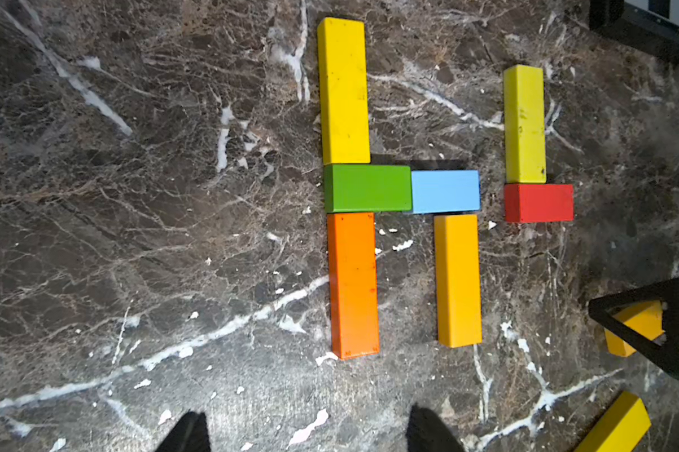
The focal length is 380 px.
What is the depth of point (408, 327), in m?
0.281
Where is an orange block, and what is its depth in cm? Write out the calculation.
Location: (351, 229)
Edge pixels: (330, 286), (375, 285)
Apparent span = sqrt((375 - 330)^2 + (286 - 285)^2) = 45 px
Physical span ≈ 3.1 cm
Depth = focal length * physical span / apparent span = 380 * 3.1 / 45 = 26.2 cm
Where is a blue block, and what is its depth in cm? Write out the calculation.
Location: (445, 191)
Edge pixels: (445, 171), (445, 212)
Apparent span = 212 - 171 = 41 px
Physical span ≈ 2.9 cm
Depth = focal length * physical span / apparent span = 380 * 2.9 / 41 = 26.9 cm
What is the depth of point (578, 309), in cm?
34.1
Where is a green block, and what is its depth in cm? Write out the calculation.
Location: (358, 186)
Edge pixels: (367, 164), (368, 211)
Apparent span = sqrt((368 - 367)^2 + (211 - 164)^2) = 47 px
Physical span ≈ 3.0 cm
Depth = focal length * physical span / apparent span = 380 * 3.0 / 47 = 24.3 cm
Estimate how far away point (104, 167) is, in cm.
21.6
